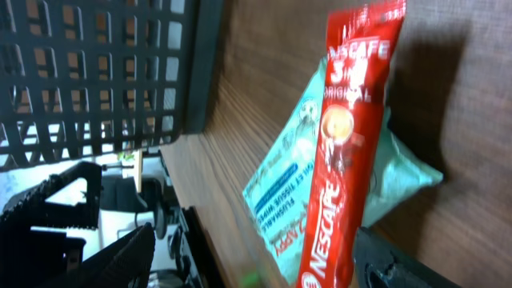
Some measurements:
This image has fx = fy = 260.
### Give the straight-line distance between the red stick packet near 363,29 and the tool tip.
Approximately 94 millimeters

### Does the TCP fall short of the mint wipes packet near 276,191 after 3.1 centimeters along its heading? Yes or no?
Yes

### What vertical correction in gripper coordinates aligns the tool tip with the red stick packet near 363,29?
70 millimeters up

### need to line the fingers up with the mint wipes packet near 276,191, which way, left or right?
Right

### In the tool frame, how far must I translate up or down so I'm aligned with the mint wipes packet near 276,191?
23 millimeters down

